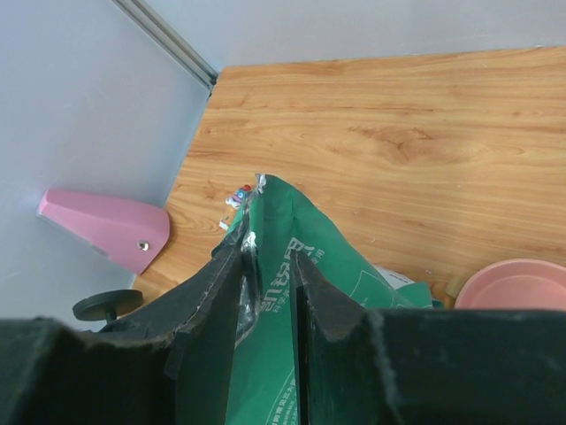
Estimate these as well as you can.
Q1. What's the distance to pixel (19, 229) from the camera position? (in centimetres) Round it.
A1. Around 59cm.

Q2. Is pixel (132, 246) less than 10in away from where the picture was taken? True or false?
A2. False.

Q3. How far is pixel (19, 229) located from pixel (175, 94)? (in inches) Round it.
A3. About 15in apart.

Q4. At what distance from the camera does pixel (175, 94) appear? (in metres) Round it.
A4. Its depth is about 0.78m.

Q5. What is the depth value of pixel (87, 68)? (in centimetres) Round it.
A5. 63cm, roughly.

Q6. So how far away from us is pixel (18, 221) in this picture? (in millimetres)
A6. Estimated at 586mm.

